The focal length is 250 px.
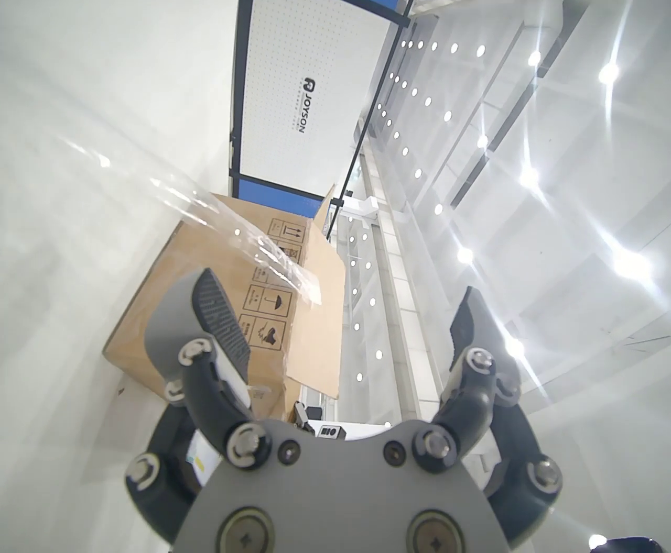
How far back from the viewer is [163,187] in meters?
0.258

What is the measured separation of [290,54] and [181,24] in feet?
6.752

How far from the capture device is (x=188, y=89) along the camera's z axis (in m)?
0.255

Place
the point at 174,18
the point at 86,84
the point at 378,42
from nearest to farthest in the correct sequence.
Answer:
the point at 86,84
the point at 174,18
the point at 378,42

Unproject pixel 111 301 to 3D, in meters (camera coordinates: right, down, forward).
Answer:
(-0.206, 0.023, 0.214)

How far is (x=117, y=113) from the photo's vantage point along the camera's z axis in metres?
0.170

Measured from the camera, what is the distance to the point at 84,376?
0.194m

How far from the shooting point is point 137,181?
214 millimetres

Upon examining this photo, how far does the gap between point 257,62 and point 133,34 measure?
217.7cm

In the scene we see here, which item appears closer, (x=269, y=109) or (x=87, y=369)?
(x=87, y=369)

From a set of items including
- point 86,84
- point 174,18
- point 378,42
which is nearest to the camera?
point 86,84

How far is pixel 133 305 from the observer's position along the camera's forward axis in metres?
0.238

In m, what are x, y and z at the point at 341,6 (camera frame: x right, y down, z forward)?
(-0.008, -1.791, 1.538)

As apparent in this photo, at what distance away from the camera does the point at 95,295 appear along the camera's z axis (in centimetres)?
19.3

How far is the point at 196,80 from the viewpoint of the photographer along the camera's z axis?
266 mm

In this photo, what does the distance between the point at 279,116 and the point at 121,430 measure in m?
2.310

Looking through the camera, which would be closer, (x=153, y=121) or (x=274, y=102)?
(x=153, y=121)

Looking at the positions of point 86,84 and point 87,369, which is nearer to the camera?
point 86,84

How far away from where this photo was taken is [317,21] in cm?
159.6

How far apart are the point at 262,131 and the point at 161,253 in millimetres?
2228

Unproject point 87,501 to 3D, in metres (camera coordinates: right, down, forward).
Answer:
(-0.246, 0.218, 0.211)

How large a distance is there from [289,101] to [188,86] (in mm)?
2074

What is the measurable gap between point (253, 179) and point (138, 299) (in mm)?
2427
